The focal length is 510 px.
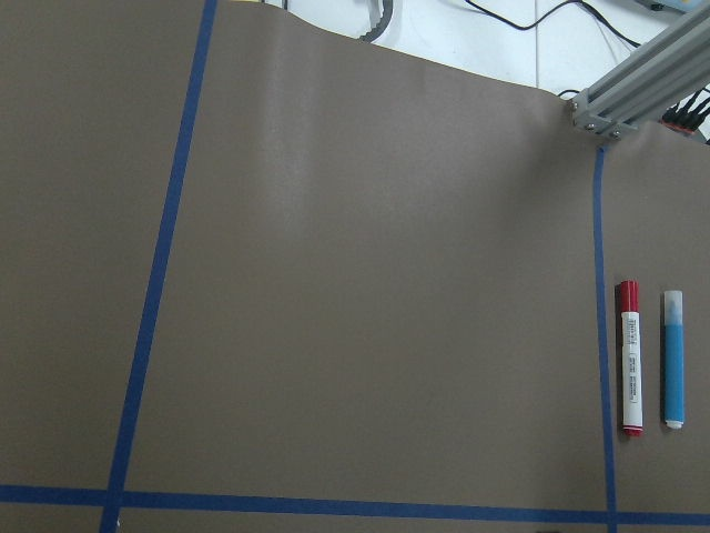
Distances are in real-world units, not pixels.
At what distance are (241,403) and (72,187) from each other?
0.652 feet

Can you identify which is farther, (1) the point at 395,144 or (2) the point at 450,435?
(1) the point at 395,144

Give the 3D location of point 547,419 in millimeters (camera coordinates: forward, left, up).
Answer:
(447, -167, -131)

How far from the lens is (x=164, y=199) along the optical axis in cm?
39.0

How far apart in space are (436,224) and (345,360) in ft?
0.482

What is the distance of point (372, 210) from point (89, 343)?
0.239 m

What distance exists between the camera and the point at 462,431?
420mm

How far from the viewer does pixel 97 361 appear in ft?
1.152

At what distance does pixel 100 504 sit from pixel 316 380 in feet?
0.537

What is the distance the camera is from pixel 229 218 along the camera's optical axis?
0.402 meters

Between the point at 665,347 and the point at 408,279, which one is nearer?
the point at 408,279

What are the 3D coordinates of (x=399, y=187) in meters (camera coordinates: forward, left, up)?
(0.456, -0.040, 0.072)

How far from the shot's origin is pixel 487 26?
675 millimetres

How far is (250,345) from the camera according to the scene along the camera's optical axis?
1.262ft

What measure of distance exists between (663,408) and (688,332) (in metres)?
0.087

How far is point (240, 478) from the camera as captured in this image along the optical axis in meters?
0.362

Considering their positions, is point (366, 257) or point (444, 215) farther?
point (444, 215)

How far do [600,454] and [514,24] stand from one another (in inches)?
21.43

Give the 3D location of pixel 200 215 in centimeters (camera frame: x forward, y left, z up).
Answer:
(39.6, 11.9, 4.0)

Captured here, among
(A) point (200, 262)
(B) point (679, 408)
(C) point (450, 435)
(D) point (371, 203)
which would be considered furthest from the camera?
(B) point (679, 408)

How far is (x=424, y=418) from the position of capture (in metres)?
0.413

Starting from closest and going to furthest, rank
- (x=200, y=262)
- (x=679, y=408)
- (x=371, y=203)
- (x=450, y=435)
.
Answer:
(x=200, y=262) → (x=450, y=435) → (x=371, y=203) → (x=679, y=408)

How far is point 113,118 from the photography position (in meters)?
0.393
